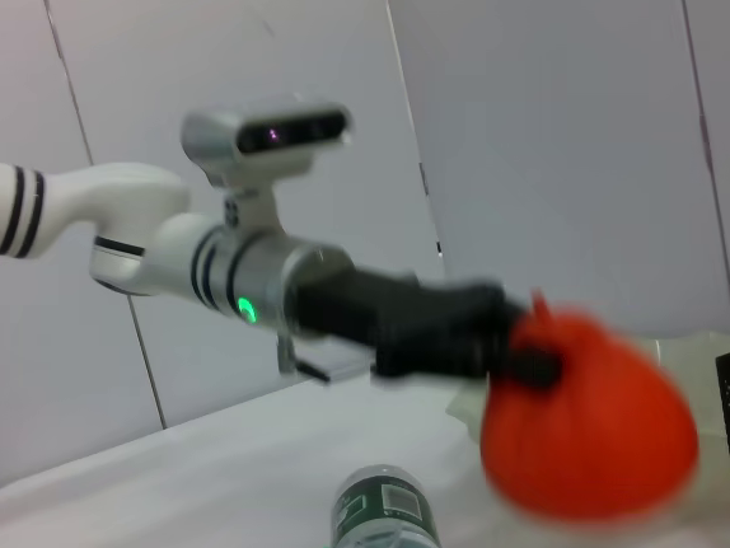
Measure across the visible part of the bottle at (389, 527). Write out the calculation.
Real size ≈ 5.2 cm
Edge pixels: (332, 527), (434, 527)
Size in pixels = 434 − 332 = 102 px
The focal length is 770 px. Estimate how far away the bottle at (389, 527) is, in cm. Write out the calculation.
Depth = focal length × real size / size in pixels = 770 × 5.2 / 102 = 39.3 cm
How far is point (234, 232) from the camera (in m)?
0.47
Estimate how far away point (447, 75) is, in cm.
90.0
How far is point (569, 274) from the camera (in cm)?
82.1
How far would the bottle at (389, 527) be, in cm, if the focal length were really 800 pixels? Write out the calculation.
Depth = focal length × real size / size in pixels = 800 × 5.2 / 102 = 40.8 cm
